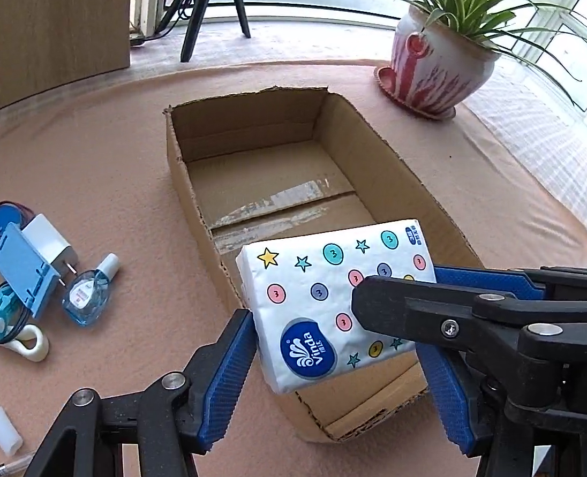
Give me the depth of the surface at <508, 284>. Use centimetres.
10.3 centimetres.
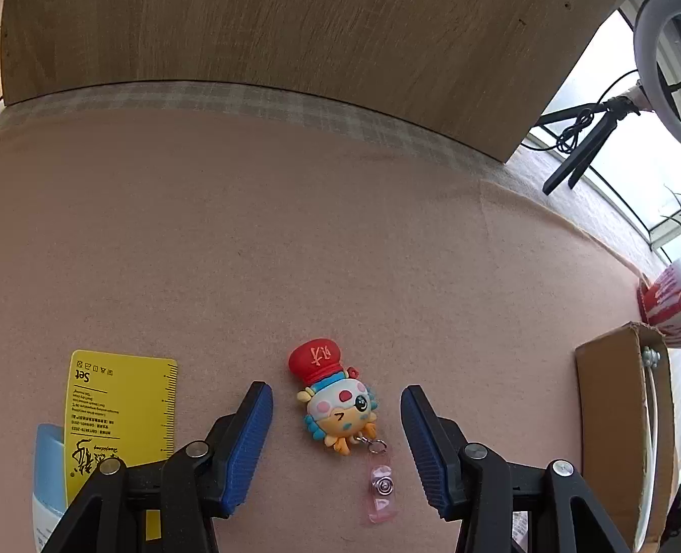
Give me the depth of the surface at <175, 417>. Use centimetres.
10.1 centimetres.
